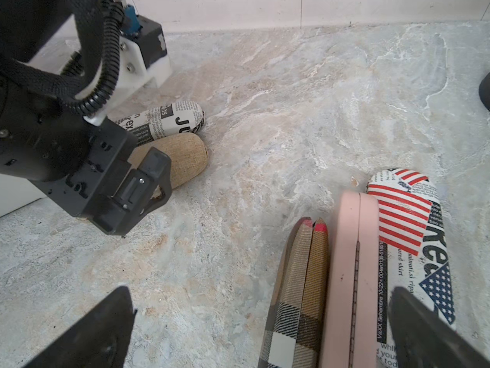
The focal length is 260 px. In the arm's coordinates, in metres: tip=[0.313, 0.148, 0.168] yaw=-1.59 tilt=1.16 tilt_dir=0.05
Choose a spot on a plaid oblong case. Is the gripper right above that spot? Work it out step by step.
Plaid oblong case: pixel (298, 277)
Where the gripper would land: (279, 337)
Gap right in the picture ≈ 0.014 m
Gap up in the picture ≈ 0.034 m
Picture right, in the arm's axes = (cos(yaw), sin(yaw)) = (cos(-1.59), sin(-1.59)) = (-0.019, -1.000)
Picture up, in the arm's axes = (-sin(yaw), cos(yaw)) = (1.000, -0.019)
Move = gap right · picture right + gap up · picture up = 0.014 · (-0.019, -1.000) + 0.034 · (1.000, -0.019) = (0.034, -0.015) m
Goal = tip + move = (0.313, 0.148) + (0.034, -0.015) = (0.347, 0.133) m
Distance to move = √(0.034² + (-0.015)²) = 0.037 m
Lined up (within 0.02 m)? 0.037 ≥ 0.02, so no
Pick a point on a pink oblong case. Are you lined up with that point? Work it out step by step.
Pink oblong case: pixel (350, 266)
Where the gripper would land: (279, 337)
Gap right in the picture ≈ 0.051 m
Gap up in the picture ≈ 0.038 m
Picture right, in the arm's axes = (cos(yaw), sin(yaw)) = (cos(-1.59), sin(-1.59)) = (-0.019, -1.000)
Picture up, in the arm's axes = (-sin(yaw), cos(yaw)) = (1.000, -0.019)
Move = gap right · picture right + gap up · picture up = 0.051 · (-0.019, -1.000) + 0.038 · (1.000, -0.019) = (0.037, -0.052) m
Goal = tip + move = (0.313, 0.148) + (0.037, -0.052) = (0.350, 0.096) m
Distance to move = √(0.037² + (-0.052)²) = 0.064 m
Lined up (within 0.02 m)? 0.064 ≥ 0.02, so no
